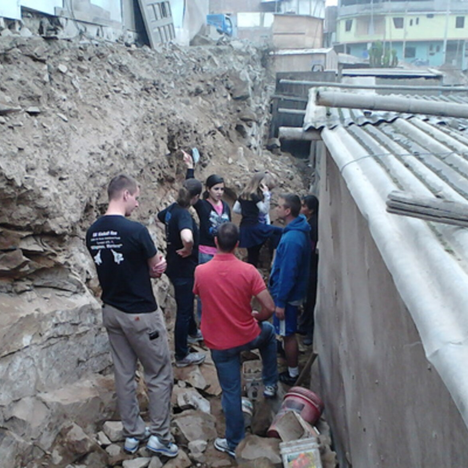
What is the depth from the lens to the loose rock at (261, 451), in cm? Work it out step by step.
Edge pixels: (235, 451), (279, 451)
Physical size parallel to the image plane ≈ 32.5 cm
Size in the image = 279 - 235 = 44 px
Focal length ≈ 560 px
Distance = focal length × physical size / size in the image = 560 × 32.5 / 44 = 413.6 cm
